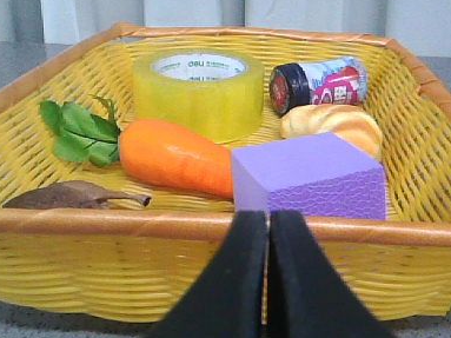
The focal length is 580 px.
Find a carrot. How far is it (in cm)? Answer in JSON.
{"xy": [161, 153], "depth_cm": 36.3}
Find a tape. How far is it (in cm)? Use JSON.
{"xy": [206, 91], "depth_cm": 43.2}
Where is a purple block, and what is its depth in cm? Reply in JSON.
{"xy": [316, 176], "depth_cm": 25.9}
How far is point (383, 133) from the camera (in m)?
0.451
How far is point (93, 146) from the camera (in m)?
0.388
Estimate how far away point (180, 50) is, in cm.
52.2
